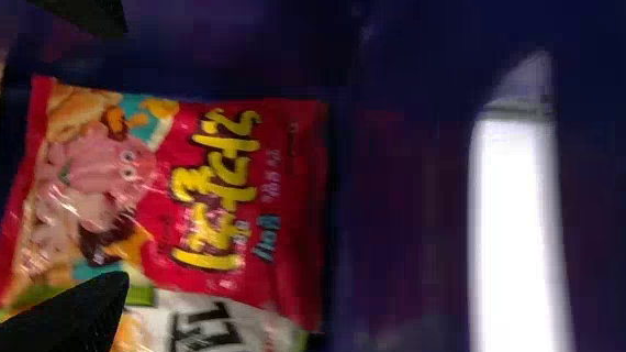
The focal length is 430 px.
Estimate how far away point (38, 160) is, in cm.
30.6
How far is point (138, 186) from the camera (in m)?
0.295
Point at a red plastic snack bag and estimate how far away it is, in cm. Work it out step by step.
Position in the image: (192, 197)
Opposite edges: (11, 192), (322, 213)
Apparent size = sqrt((322 - 11)**2 + (213 - 192)**2) = 312 px
Physical size ~ 22.8 cm
Distance from the camera = focal length * physical size / apparent size = 430 * 22.8 / 312 = 31.4 cm
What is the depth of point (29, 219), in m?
0.287
